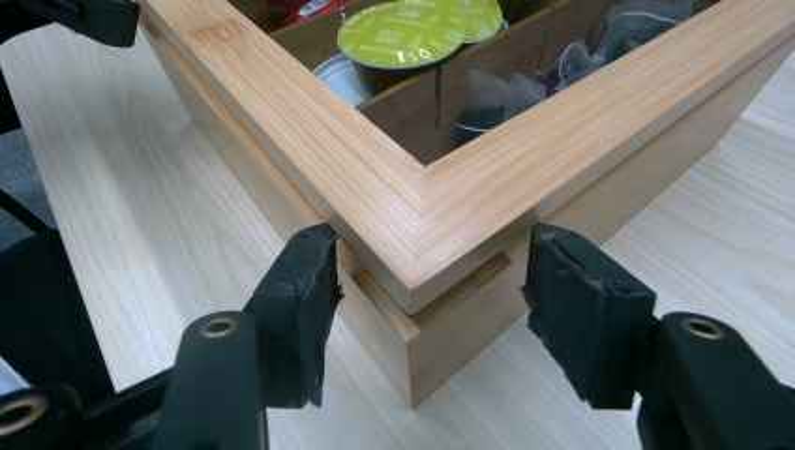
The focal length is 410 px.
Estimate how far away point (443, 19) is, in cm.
17.2
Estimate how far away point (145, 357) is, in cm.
17.5
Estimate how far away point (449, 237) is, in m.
0.08
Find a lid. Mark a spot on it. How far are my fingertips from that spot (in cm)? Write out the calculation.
Where the fingertips would meet: at (429, 248), depth ≈ 11.2 cm
Lid: at (402, 34), depth ≈ 16.5 cm
Ahead = object depth - fingertip depth = 16.5 - 11.2 = 5.3 cm
Right of the fingertips ≈ -0.7 cm
Down from the fingertips ≈ -8.4 cm
Total distance = √(ahead² + right² + down²) = √(5.3² + (-0.7)² + (-8.4)²) = 10.0 cm
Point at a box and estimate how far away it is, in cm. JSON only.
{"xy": [432, 210], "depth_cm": 8.8}
